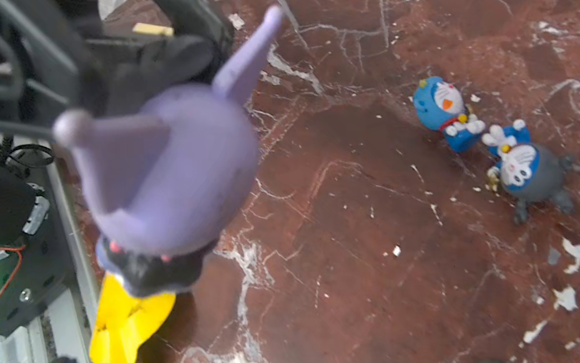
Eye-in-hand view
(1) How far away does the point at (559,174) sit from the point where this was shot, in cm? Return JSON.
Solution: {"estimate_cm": 22.6}
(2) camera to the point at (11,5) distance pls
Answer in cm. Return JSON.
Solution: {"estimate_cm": 5.9}
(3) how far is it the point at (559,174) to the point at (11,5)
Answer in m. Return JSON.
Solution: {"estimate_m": 0.247}
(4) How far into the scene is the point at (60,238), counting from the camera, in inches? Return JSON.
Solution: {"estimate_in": 14.4}
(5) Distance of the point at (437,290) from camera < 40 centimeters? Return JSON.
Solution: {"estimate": true}
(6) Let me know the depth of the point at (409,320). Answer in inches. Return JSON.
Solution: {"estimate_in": 9.4}
